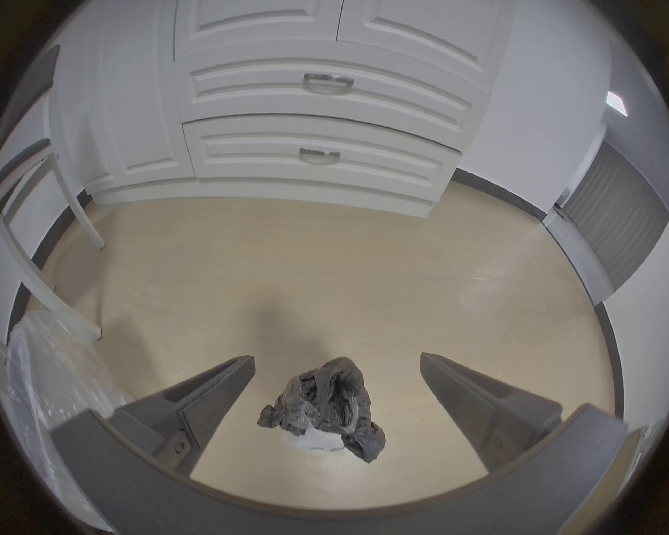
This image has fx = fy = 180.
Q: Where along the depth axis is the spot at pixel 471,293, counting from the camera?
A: It's roughly 43 cm from the lens.
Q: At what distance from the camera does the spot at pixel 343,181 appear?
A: Around 50 cm.
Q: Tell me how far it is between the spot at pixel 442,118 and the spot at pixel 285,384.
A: Around 66 cm, point to point.
